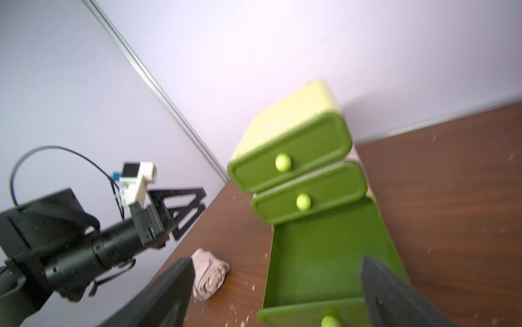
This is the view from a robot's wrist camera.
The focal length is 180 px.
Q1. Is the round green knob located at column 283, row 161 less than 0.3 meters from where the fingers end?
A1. yep

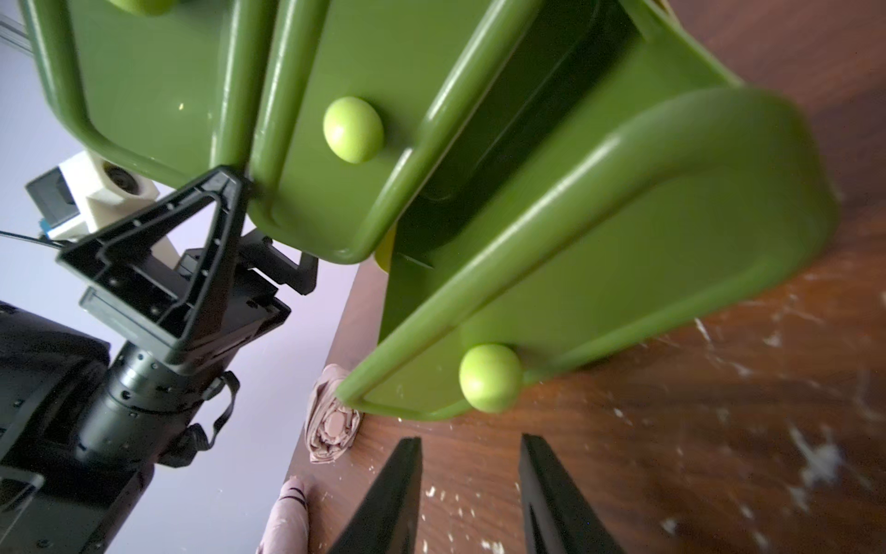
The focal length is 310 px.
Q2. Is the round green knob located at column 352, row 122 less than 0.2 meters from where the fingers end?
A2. yep

